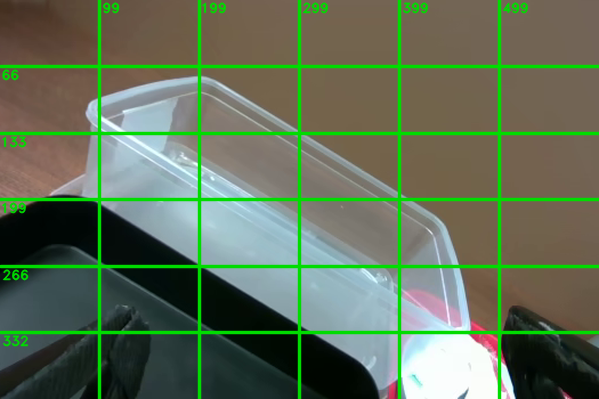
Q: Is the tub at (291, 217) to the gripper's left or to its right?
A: left
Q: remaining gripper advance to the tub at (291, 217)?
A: approx. 316 millimeters
